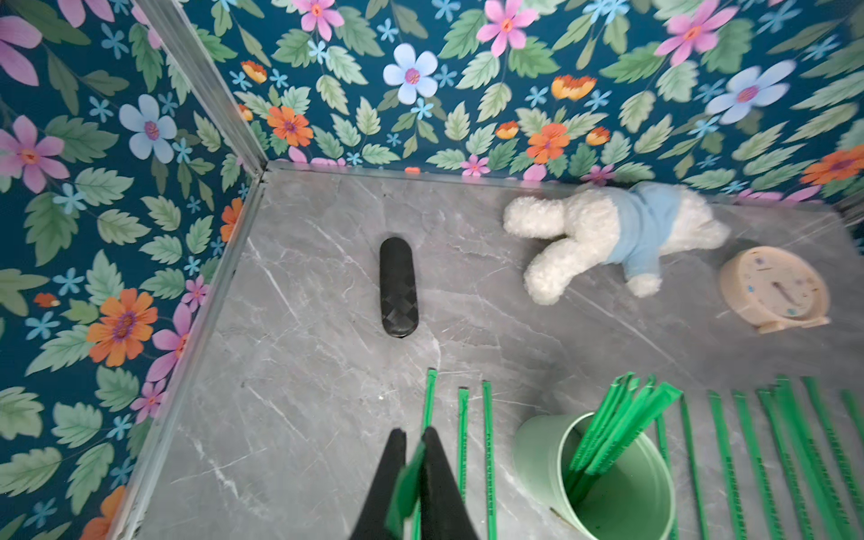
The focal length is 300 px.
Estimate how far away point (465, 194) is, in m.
0.606
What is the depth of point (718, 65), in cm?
41.8
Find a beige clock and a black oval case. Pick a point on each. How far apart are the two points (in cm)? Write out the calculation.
Beige clock: pixel (773, 289), depth ≈ 47.4 cm
Black oval case: pixel (398, 285), depth ≈ 48.7 cm
Gap across the image ≈ 59.1 cm
Depth gap = 48.7 − 47.4 = 1.3 cm
Straight-line distance = √(gap across the image² + depth gap²) = √(59.1² + 1.3²) = 59.1 cm
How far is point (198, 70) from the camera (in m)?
0.481
